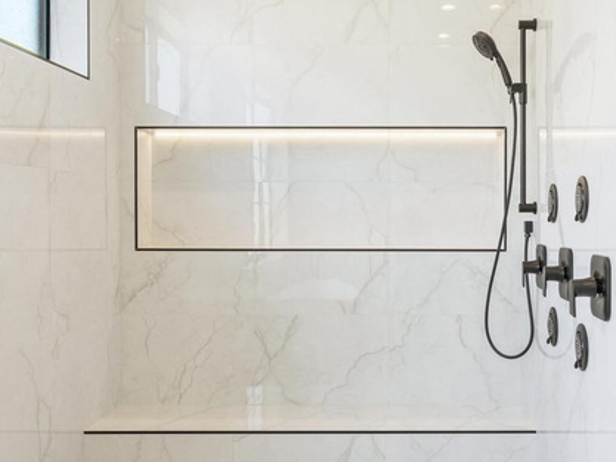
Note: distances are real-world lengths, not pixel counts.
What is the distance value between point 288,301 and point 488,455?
990 mm

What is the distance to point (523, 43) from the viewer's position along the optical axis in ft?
8.60

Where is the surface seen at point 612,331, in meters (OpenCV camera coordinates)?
(0.68, 0.23, 1.72)

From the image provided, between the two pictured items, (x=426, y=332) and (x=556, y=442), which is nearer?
(x=556, y=442)

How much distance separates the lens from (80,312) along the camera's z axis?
293cm

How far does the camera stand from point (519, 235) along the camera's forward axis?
3.05m

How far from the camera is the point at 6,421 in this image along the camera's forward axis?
2.43m

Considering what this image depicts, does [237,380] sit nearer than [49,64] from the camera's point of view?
No

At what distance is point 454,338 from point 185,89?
1470 millimetres

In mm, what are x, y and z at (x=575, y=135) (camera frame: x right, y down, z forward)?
(725, -260, 2084)

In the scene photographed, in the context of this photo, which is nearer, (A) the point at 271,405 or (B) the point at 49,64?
(B) the point at 49,64

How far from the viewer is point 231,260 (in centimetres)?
328

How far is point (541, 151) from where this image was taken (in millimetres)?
2661

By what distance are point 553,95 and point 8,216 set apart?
167 cm

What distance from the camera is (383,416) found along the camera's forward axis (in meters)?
3.06

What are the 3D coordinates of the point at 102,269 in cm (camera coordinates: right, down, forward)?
(-76, 14, 313)

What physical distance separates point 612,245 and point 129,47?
2.24m

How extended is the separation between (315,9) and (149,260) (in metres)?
1.20

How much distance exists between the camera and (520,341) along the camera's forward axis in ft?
10.2

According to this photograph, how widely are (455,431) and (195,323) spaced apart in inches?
44.4

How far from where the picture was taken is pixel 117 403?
328 cm
